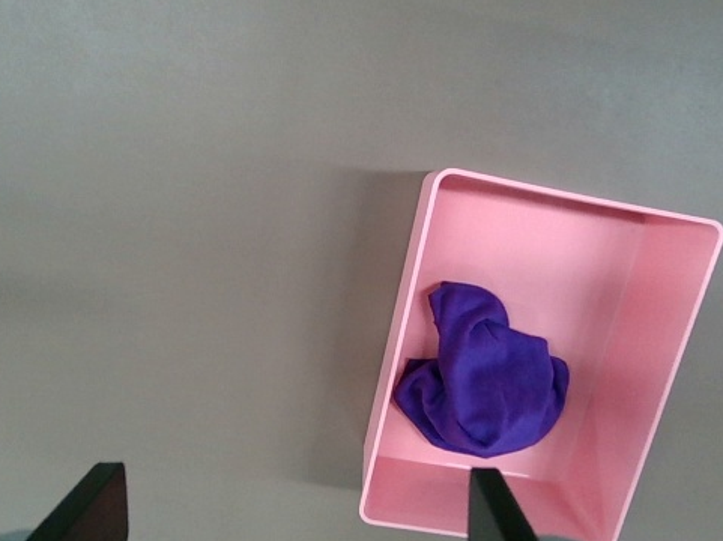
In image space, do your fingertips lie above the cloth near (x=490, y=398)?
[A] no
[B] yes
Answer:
A
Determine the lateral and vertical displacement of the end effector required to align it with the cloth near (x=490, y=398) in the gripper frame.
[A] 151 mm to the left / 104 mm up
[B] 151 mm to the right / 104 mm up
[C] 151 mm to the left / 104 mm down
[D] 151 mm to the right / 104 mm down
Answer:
D
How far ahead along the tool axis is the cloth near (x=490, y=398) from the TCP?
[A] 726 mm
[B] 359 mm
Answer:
B
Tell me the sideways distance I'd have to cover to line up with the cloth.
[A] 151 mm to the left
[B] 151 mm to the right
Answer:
B
